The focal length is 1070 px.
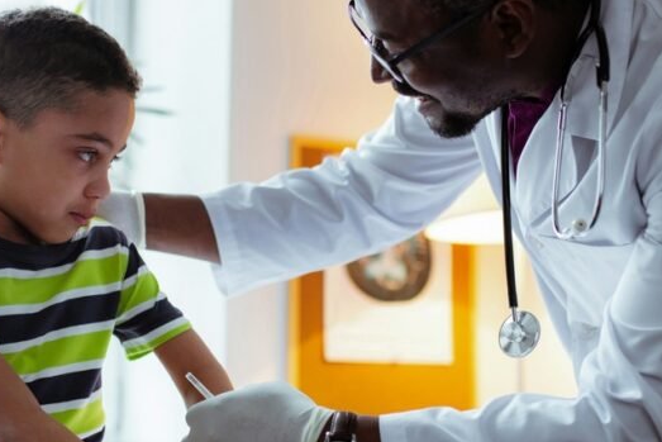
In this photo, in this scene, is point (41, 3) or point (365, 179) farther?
point (41, 3)

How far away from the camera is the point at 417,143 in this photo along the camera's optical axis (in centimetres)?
163

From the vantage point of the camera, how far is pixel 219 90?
2.36 metres

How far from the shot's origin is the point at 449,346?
2.57 metres

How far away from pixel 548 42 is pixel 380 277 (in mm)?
1266

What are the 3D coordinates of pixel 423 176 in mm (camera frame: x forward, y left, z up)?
(1656, -140, 67)

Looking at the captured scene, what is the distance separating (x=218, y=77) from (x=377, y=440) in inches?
54.6

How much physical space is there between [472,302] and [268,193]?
1.13m

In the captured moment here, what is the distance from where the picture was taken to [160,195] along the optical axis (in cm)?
158

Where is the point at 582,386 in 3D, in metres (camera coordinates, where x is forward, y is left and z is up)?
(1.20, -0.27, -0.18)

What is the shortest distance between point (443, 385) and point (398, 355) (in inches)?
6.1

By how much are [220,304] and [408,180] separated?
0.74m

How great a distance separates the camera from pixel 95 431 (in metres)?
1.32

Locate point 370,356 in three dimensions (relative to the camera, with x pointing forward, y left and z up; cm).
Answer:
(244, -9, -31)

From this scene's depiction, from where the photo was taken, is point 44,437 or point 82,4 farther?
point 82,4

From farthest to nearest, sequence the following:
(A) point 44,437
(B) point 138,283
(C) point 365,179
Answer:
(C) point 365,179
(B) point 138,283
(A) point 44,437

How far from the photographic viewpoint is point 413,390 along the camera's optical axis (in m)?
2.50

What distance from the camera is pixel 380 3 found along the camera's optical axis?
47.3 inches

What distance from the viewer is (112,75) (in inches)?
51.3

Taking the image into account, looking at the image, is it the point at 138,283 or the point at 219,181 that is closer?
the point at 138,283

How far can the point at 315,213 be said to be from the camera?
1628 millimetres

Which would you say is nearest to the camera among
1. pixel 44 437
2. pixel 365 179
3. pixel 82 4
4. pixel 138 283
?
pixel 44 437

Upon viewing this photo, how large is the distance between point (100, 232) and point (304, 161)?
1.09 meters
